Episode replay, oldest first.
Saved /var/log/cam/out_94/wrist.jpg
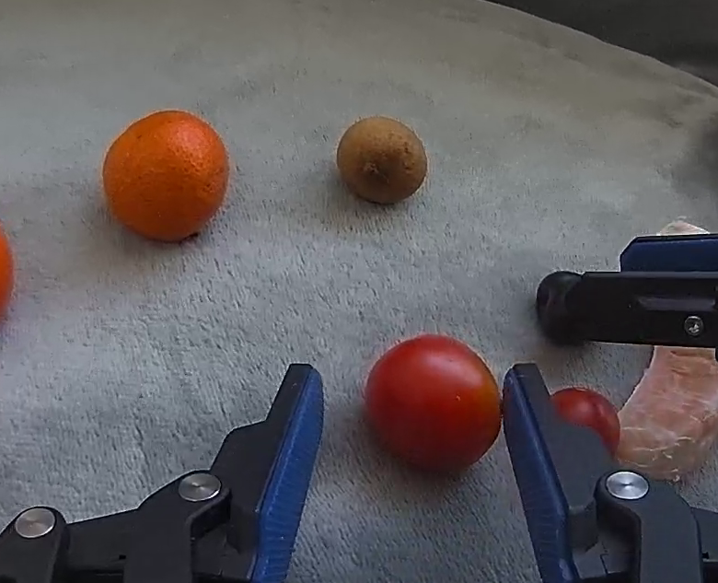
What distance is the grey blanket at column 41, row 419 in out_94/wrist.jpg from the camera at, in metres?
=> 0.118
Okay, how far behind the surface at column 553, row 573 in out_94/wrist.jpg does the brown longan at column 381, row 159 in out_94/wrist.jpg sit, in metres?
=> 0.097
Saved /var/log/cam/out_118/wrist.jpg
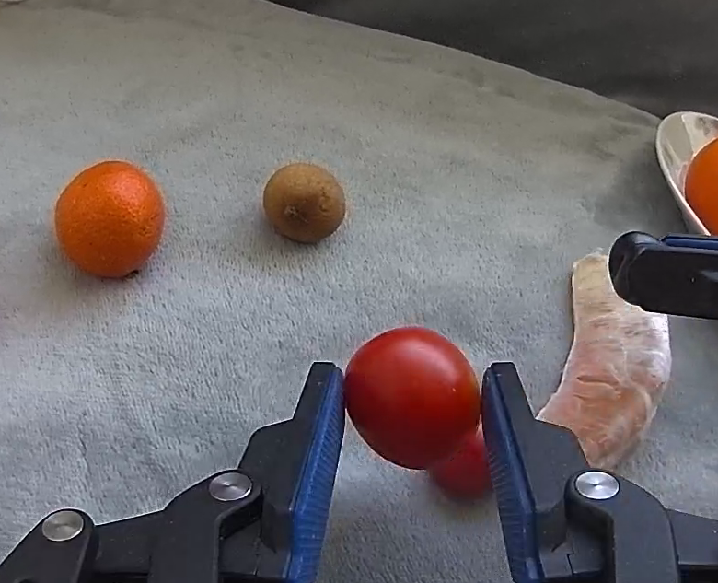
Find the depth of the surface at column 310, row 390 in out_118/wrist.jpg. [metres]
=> 0.113
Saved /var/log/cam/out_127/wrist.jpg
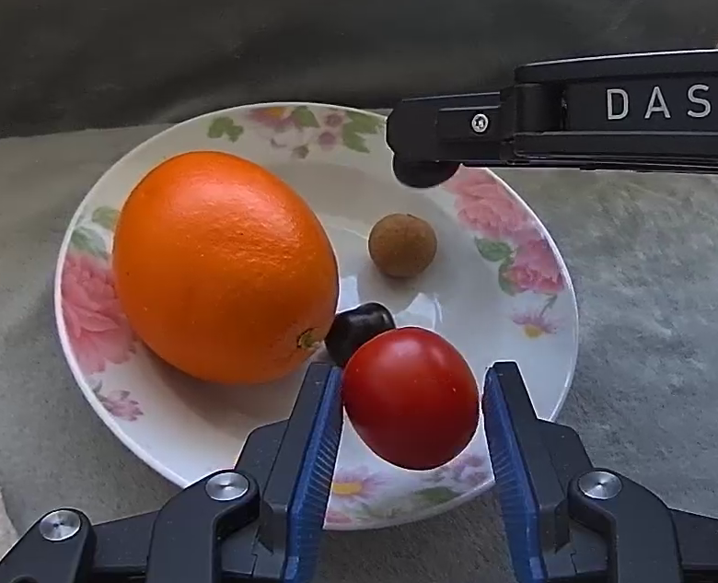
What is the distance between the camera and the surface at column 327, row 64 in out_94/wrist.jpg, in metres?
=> 0.218
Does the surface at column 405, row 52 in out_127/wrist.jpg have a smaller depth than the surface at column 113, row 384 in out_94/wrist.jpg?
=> no
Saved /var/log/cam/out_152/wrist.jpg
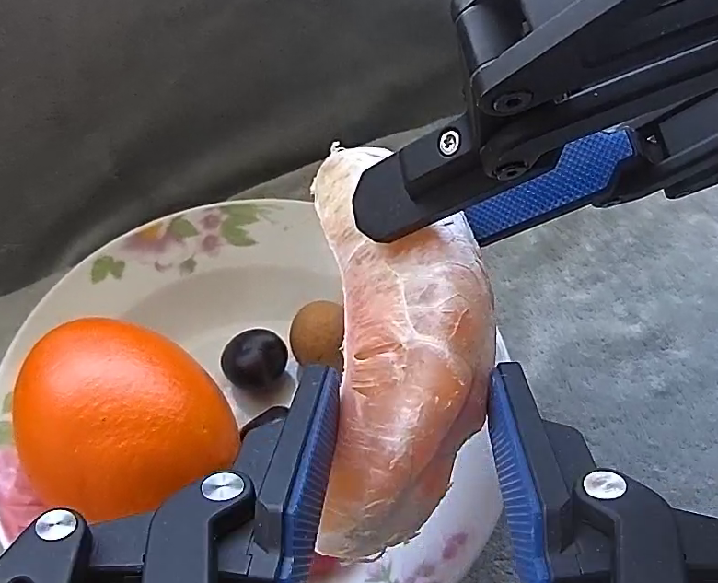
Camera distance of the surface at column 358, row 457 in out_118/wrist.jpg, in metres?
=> 0.159
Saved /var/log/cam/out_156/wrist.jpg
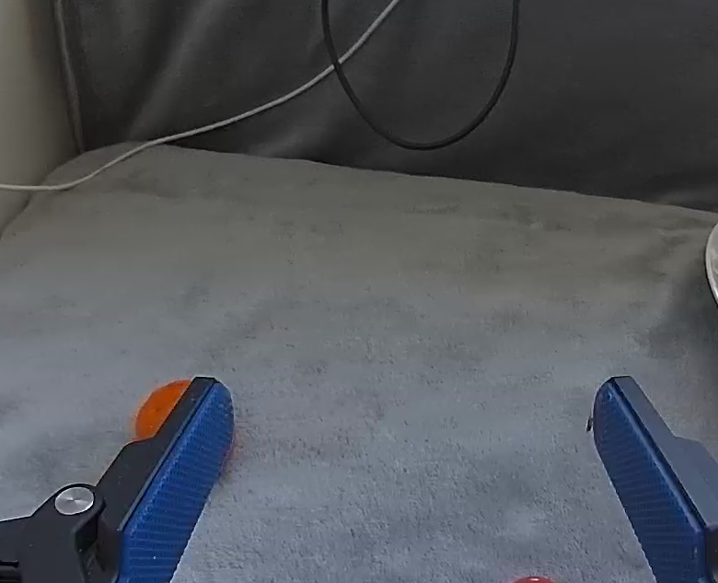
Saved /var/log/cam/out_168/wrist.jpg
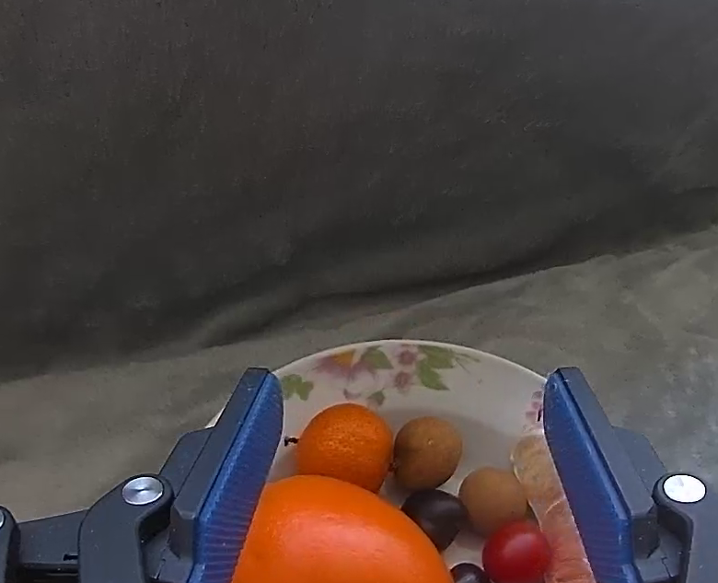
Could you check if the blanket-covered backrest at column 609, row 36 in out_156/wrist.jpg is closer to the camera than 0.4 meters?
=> yes
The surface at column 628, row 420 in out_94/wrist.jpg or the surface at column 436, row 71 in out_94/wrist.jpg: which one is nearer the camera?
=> surface at column 628, row 420 in out_94/wrist.jpg
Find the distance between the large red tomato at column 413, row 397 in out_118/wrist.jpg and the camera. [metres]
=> 0.118
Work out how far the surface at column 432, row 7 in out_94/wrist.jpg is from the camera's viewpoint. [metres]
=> 0.263
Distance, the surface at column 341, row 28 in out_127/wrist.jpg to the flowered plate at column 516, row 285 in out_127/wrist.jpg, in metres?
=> 0.173
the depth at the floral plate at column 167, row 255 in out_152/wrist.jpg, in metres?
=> 0.224
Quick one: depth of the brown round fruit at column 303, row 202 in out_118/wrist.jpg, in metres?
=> 0.187
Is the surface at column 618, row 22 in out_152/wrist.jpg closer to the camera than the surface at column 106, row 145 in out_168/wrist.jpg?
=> yes
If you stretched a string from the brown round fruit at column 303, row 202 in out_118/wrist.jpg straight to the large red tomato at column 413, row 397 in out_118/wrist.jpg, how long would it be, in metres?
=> 0.092
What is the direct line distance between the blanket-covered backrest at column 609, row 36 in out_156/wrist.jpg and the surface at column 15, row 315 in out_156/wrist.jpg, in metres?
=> 0.354
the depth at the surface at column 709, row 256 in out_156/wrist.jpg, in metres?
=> 0.256
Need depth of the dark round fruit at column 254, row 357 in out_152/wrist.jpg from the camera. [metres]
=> 0.194
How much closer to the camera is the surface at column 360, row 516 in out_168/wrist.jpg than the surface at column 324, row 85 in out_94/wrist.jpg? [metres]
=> 0.057
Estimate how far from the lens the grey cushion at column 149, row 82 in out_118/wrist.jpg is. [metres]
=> 0.230
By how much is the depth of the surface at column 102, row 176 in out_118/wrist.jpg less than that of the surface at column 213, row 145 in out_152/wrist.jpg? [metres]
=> 0.128
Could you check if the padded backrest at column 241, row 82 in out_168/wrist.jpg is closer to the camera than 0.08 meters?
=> no
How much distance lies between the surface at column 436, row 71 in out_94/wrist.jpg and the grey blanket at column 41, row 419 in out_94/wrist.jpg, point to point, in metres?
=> 0.203
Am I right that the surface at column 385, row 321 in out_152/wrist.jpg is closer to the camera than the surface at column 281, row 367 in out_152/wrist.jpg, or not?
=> yes
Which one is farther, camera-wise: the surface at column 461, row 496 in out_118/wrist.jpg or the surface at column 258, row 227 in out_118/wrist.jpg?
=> surface at column 258, row 227 in out_118/wrist.jpg
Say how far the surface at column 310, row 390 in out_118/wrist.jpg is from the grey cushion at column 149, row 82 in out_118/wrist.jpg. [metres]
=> 0.183
